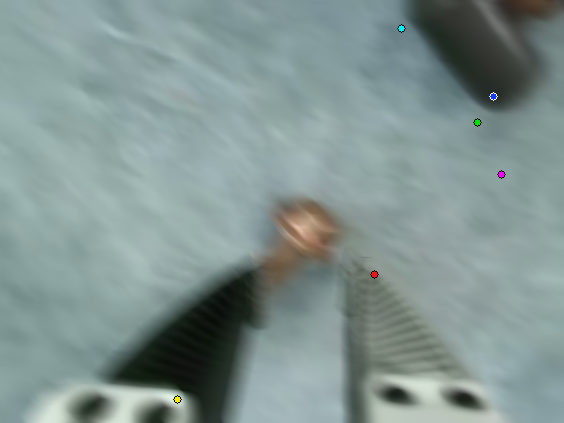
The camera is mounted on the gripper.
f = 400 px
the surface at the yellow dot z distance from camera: 73 mm
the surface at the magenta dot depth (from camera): 127 mm
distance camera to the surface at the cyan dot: 106 mm
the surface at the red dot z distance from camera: 120 mm
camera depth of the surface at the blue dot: 105 mm
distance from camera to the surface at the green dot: 119 mm
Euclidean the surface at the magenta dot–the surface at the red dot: 53 mm
